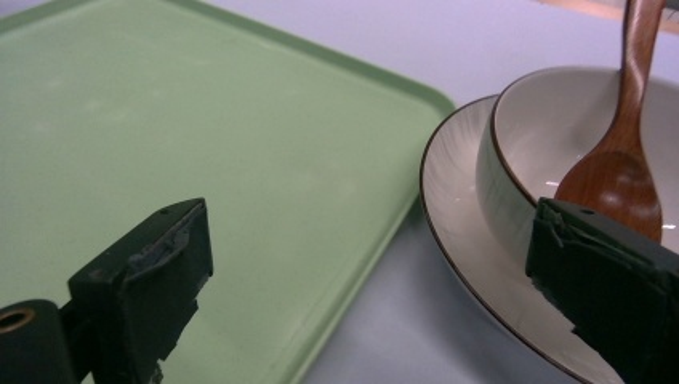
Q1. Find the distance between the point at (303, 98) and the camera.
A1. 0.257m

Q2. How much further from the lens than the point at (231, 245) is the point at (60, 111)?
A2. 0.060m

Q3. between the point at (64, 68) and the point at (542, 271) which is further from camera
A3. The point at (64, 68)

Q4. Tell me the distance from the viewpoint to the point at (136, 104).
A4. 0.247m

